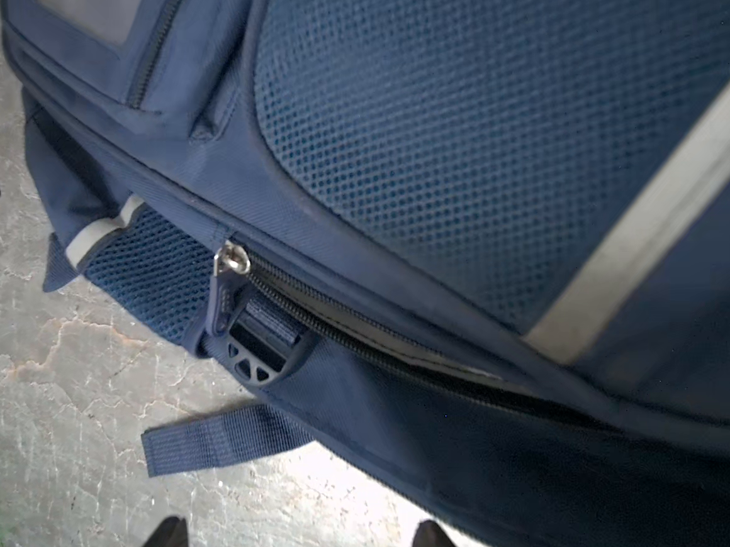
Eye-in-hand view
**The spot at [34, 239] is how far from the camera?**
277 mm

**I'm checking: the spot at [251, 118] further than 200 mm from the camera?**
No

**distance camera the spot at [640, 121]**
91 mm

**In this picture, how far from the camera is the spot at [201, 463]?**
209 mm

